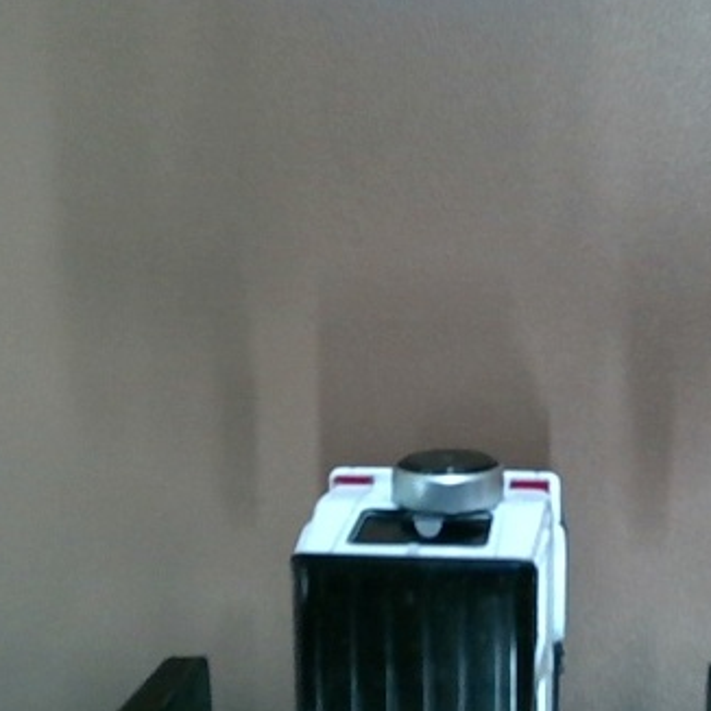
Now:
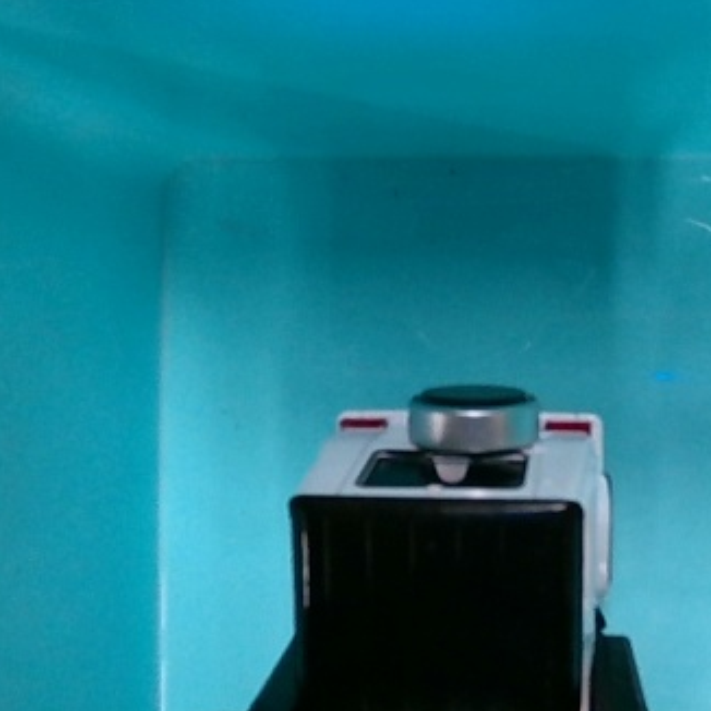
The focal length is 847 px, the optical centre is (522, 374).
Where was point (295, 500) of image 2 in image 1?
moved
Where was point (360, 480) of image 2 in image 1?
moved
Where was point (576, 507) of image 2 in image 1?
moved
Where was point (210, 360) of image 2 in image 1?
out of view
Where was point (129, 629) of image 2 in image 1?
out of view
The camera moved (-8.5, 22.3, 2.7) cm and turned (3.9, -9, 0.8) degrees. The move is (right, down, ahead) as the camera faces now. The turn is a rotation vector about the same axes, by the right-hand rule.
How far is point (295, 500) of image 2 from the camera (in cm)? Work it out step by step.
Match in image 1: it moved, so can't triangulate
Depth by eye ≈ 12.2 cm
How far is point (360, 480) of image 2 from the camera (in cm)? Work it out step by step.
Match in image 1: it moved, so can't triangulate
Depth by eye ≈ 12.5 cm
